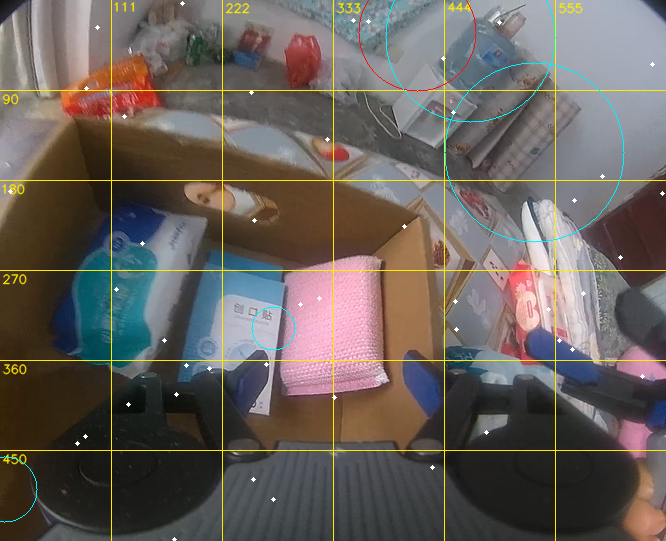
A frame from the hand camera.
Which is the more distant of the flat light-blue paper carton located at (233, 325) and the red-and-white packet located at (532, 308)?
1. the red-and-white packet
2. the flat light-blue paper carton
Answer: 1
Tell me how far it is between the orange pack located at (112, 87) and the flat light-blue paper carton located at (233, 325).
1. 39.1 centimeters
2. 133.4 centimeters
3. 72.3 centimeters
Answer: 2
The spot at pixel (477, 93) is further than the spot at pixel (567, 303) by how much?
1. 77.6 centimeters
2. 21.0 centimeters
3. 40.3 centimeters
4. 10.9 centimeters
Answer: 1
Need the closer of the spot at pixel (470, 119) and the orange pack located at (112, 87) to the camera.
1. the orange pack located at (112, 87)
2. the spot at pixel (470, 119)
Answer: 1
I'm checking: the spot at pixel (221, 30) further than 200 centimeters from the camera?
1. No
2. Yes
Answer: 1
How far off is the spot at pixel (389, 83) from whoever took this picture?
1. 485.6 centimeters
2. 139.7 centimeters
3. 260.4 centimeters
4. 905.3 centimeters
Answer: 2
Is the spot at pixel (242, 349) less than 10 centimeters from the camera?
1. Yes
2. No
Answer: 2
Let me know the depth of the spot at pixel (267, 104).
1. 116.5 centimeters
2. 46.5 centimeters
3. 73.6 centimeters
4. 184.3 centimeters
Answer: 1
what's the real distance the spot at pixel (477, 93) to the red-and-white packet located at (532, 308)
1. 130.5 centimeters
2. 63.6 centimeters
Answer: 1
